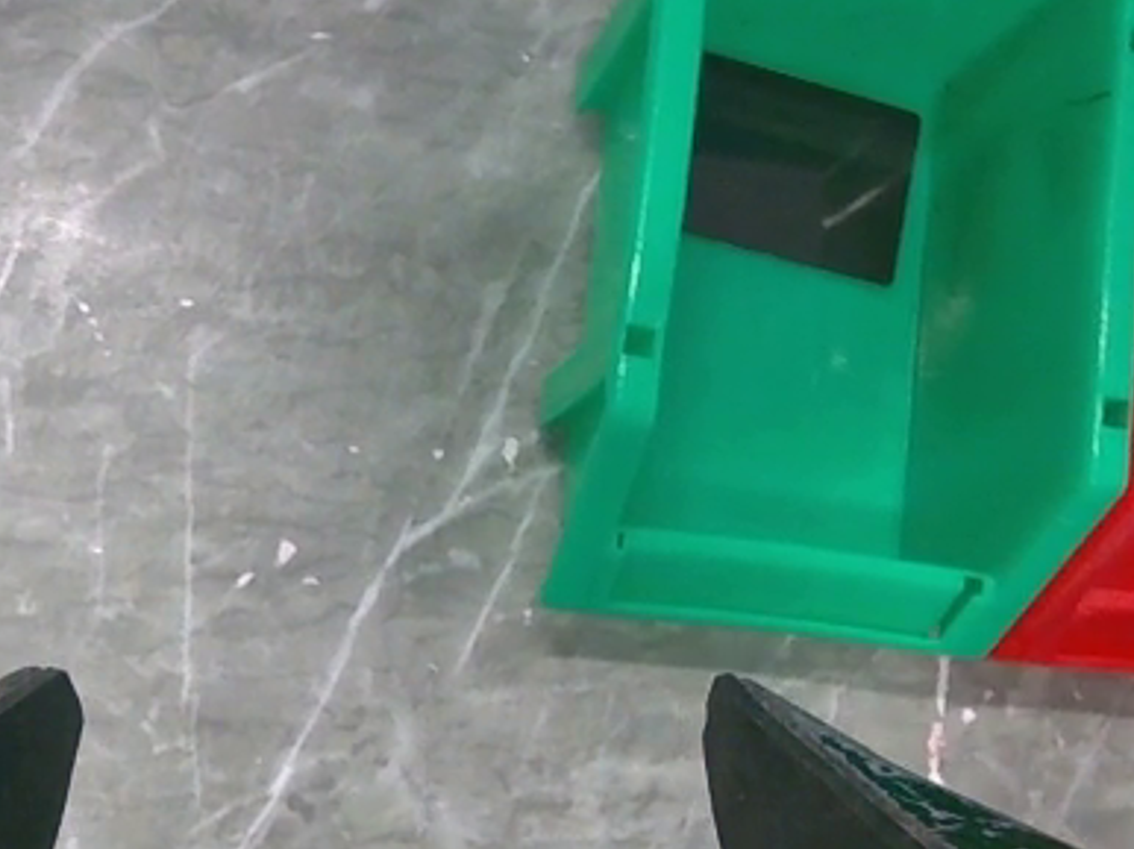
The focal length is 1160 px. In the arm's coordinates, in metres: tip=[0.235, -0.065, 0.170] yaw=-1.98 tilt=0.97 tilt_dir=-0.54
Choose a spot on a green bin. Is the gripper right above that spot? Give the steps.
Green bin: at (835, 409)
Where the gripper would land: (342, 684)
Offset right in the picture ≈ 0.141 m
Offset up in the picture ≈ 0.077 m
Picture right, in the arm's axes = (cos(yaw), sin(yaw)) = (cos(-1.98), sin(-1.98)) = (-0.398, -0.917)
Picture up, in the arm's axes = (-sin(yaw), cos(yaw)) = (0.917, -0.398)
Move = offset right × picture right + offset up × picture up = 0.141 × (-0.398, -0.917) + 0.077 × (0.917, -0.398) = (0.014, -0.160) m
New position = tip + move = (0.235, -0.065) + (0.014, -0.160) = (0.249, -0.225) m
Length of the move = √(0.014² + (-0.160)²) = 0.161 m
Lined up (within 0.02 m)? 0.161 ≥ 0.02, so no
